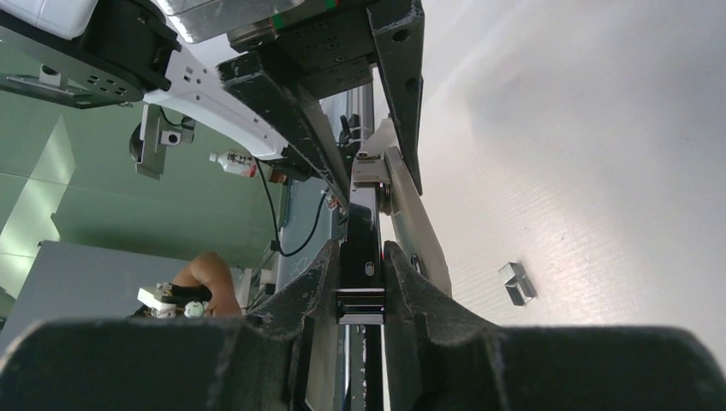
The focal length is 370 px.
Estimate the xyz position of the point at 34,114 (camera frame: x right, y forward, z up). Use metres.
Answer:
(-1.349, 1.481, 0.372)

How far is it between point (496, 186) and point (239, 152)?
95.2 centimetres

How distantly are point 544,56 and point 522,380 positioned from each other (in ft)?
1.081

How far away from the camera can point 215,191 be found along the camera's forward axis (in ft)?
5.905

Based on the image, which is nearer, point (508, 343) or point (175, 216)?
point (508, 343)

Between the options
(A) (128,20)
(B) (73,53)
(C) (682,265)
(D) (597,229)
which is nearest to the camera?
(C) (682,265)

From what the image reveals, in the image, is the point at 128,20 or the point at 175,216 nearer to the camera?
the point at 128,20

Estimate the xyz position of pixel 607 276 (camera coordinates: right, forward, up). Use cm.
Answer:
(14.4, 21.8, -4.2)

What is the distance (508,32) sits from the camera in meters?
0.345

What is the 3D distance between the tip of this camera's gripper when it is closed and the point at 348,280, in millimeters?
23

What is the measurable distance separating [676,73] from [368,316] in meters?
0.225

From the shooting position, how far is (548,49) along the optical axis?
295mm

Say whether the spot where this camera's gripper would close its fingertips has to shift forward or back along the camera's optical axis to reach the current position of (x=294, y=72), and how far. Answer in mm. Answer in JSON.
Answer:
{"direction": "forward", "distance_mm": 35}

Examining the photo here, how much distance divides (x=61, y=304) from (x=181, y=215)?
66.6cm

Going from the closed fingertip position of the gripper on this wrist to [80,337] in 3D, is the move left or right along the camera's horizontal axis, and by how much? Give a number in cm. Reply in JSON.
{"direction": "left", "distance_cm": 2.4}

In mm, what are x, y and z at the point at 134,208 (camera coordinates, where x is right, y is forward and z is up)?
(-1147, 1808, -13)

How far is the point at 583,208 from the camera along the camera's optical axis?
24.1 cm

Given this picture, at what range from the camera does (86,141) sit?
1549mm

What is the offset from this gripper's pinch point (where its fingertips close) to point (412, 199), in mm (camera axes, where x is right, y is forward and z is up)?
(24, 26, 20)

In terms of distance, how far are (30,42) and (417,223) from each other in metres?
0.345

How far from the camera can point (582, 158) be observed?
9.77 inches

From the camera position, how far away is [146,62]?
358 millimetres

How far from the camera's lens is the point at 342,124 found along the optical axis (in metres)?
0.649

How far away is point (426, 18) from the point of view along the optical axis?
50.3 centimetres

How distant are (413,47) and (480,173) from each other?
0.205 metres

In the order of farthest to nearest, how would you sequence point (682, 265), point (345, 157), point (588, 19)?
point (345, 157) > point (588, 19) > point (682, 265)
